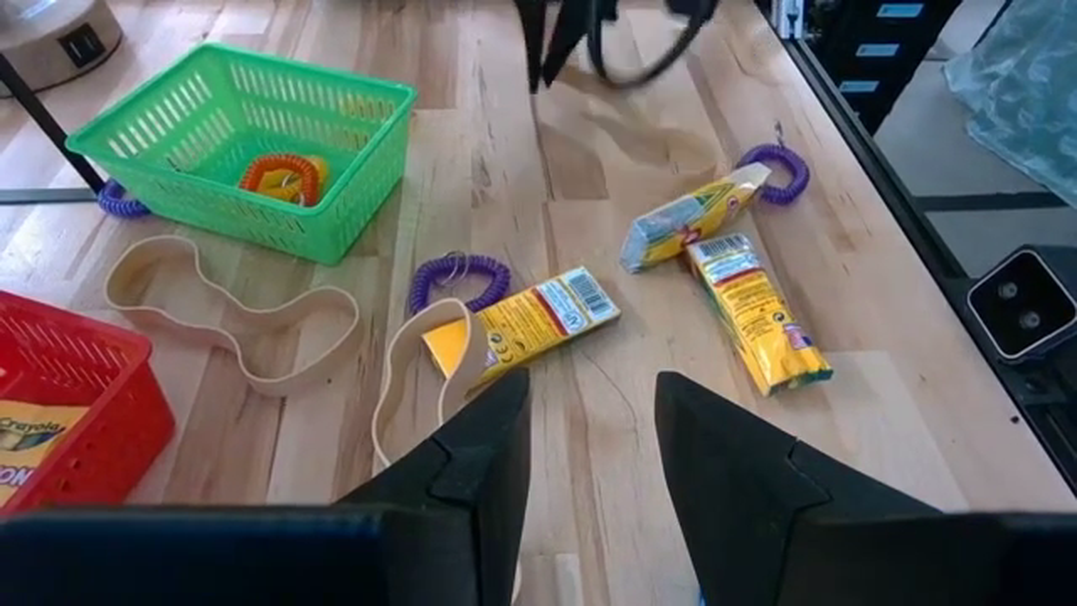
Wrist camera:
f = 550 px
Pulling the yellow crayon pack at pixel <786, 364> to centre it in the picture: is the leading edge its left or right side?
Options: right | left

left

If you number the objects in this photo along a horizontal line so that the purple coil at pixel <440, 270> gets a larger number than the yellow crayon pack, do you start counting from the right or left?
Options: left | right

right

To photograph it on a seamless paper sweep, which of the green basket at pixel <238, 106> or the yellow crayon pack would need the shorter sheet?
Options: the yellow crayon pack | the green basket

the yellow crayon pack

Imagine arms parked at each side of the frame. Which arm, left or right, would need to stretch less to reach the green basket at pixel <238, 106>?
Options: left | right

left

